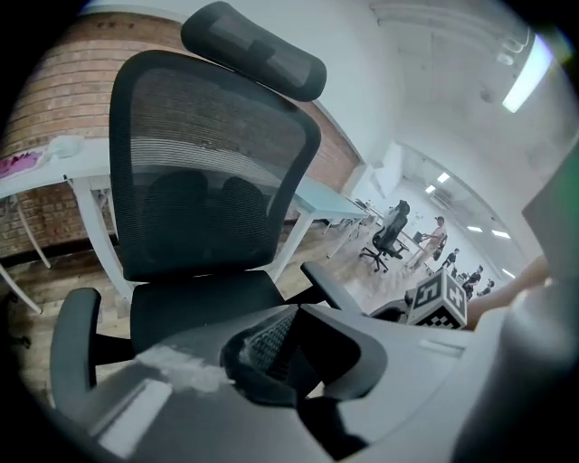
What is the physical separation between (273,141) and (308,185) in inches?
27.50

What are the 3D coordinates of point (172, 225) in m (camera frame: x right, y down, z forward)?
(-0.263, -0.028, 0.236)

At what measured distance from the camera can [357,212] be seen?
113.2 centimetres

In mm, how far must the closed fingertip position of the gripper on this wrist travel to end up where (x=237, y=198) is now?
289

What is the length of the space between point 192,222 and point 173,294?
0.771 ft

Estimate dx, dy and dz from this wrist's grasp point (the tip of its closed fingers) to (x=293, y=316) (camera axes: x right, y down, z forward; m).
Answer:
(-0.009, 0.005, -0.014)

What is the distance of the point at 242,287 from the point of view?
0.443 m

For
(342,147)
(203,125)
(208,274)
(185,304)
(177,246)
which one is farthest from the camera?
(342,147)

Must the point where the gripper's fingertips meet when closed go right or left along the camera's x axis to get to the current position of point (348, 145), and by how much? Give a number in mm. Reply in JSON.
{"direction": "right", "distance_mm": 745}

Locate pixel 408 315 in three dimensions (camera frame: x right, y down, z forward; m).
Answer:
(0.181, 0.122, 0.163)

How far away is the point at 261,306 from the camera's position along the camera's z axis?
0.419 metres

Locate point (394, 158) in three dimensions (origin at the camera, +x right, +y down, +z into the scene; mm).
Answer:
(2553, -2041, 2724)

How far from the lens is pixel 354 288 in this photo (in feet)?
5.031

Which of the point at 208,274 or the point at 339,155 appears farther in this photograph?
the point at 339,155

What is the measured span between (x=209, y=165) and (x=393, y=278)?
313.5 cm

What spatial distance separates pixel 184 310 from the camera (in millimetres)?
289

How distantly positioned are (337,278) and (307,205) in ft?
4.007

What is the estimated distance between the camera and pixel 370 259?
8.143 feet

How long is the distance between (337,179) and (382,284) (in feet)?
6.086

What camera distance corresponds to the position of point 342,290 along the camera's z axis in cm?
37.1

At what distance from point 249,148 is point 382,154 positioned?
8.524 ft

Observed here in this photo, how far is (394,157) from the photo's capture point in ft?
8.802

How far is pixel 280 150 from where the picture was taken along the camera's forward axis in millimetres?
317

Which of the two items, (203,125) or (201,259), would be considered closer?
(203,125)

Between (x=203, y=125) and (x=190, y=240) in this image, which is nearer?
(x=203, y=125)

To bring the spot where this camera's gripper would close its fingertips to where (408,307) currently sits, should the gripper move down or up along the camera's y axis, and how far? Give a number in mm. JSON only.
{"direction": "down", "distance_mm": 66}

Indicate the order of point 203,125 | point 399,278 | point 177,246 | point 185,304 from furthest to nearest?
point 399,278
point 185,304
point 177,246
point 203,125
